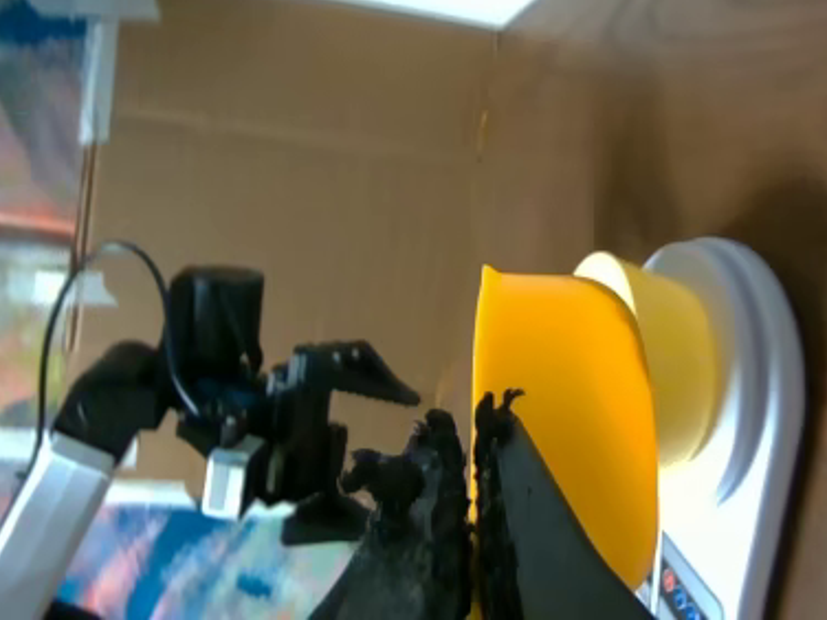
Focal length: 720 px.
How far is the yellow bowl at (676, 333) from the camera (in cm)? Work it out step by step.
Actual size: about 8.9 cm
Edge pixels: (626, 262), (705, 439)
Size in pixels = sqrt((705 - 626)^2 + (439 - 262)^2) = 194 px
Distance from the camera = focal length * actual size / size in pixels = 720 * 8.9 / 194 = 33.0 cm
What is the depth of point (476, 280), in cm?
106.6
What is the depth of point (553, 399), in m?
0.117
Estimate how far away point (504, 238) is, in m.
0.926
